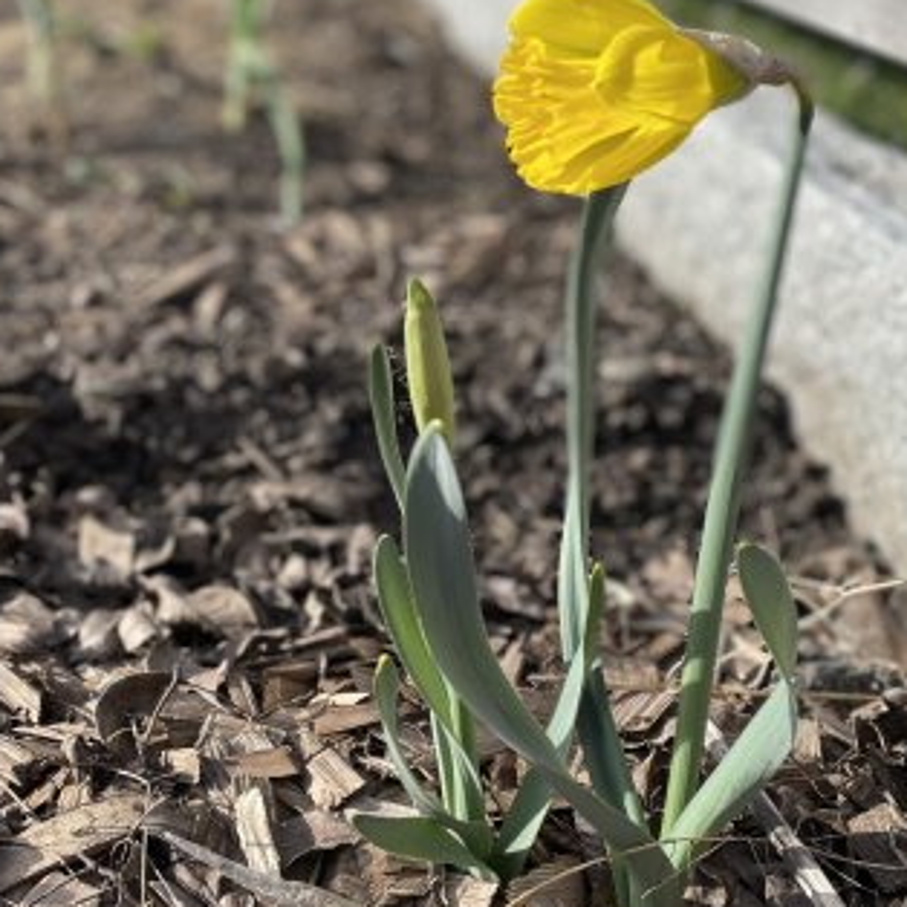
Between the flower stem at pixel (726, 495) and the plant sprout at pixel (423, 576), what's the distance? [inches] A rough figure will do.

Around 3 inches.

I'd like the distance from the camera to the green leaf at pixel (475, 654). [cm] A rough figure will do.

Around 49 centimetres.

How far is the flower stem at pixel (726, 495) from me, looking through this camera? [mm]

Around 514 millimetres.

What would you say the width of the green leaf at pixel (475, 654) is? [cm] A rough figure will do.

Around 1 centimetre.

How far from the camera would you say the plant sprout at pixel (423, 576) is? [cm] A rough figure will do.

Around 48 centimetres.

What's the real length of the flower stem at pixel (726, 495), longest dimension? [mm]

Around 180 millimetres.

